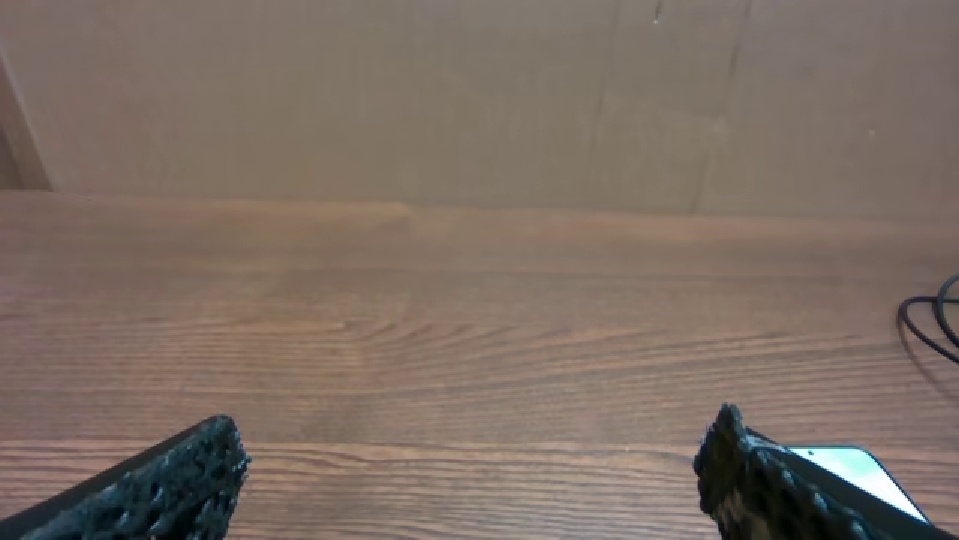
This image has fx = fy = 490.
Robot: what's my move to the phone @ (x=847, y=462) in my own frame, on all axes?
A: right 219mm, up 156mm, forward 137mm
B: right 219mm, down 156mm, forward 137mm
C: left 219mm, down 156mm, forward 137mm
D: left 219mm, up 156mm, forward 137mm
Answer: B
